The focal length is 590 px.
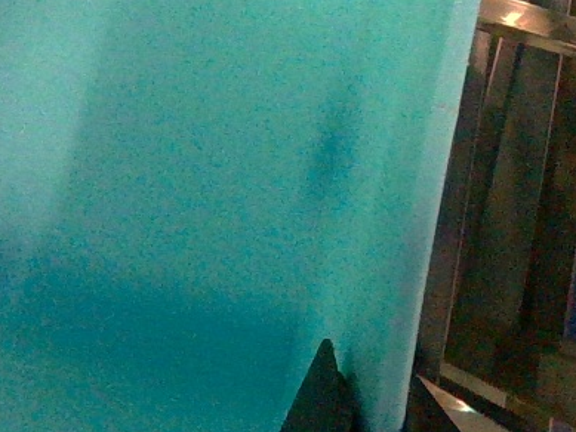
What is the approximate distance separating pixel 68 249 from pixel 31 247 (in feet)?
0.035

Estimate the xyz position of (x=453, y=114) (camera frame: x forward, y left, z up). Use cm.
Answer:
(8.1, -2.3, 1.4)

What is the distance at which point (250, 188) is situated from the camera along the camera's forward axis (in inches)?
6.95

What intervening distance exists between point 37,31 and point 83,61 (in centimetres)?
1.7

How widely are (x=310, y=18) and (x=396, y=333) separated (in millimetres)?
131

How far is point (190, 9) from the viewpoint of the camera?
0.606 ft

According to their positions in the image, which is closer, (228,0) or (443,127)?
(443,127)

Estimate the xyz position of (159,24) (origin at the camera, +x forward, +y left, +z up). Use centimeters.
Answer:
(18.4, 3.9, 5.9)

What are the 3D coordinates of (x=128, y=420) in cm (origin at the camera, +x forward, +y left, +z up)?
(16.6, 4.4, -5.7)

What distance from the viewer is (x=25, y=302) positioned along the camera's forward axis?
6.72 inches

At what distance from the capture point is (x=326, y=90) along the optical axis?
181mm

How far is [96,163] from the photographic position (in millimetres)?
176

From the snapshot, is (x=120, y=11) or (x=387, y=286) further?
(x=120, y=11)

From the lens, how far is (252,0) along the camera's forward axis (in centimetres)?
18.5

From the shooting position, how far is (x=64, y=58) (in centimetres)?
18.2

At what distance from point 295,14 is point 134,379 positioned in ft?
0.392

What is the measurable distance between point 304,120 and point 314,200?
25 mm

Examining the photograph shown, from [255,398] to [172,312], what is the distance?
0.111 feet

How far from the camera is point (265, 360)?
0.167m

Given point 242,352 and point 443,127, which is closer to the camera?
point 443,127

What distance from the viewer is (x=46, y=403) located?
16.7 cm
